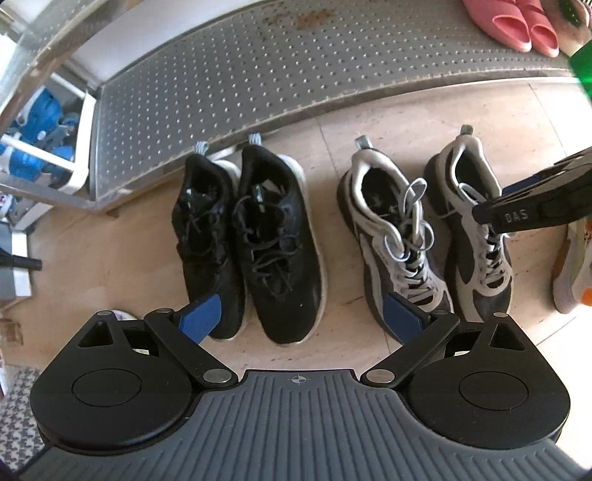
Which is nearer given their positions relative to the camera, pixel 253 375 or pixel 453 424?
pixel 453 424

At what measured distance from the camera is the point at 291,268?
308 millimetres

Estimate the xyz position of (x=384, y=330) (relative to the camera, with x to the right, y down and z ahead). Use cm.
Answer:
(11.1, 13.1, 34.1)

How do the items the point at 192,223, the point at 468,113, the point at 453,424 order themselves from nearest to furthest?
the point at 453,424 → the point at 192,223 → the point at 468,113

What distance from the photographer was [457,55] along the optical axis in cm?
32.4

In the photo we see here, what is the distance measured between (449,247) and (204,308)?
30.6cm

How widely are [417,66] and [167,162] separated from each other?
1.318 feet

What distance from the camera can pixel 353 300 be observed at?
35.2cm

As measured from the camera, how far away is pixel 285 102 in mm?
351

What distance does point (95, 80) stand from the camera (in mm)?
408

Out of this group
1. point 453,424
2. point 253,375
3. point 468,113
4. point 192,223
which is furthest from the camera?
point 468,113

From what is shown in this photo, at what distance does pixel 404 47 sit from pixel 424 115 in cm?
11.5

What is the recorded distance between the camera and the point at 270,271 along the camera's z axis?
309 millimetres

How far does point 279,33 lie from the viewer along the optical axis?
371mm

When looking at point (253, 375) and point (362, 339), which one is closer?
point (253, 375)

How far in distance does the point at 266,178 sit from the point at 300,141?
0.365 ft

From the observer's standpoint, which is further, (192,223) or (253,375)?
(192,223)

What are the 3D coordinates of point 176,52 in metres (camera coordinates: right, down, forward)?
(-0.235, -0.339, 0.402)

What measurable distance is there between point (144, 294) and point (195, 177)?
23.4 cm

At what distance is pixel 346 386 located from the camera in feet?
0.189

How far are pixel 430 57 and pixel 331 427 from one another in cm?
46.5

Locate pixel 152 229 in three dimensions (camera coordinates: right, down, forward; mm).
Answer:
(-247, -4, 414)

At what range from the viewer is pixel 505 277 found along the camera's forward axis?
0.795 feet
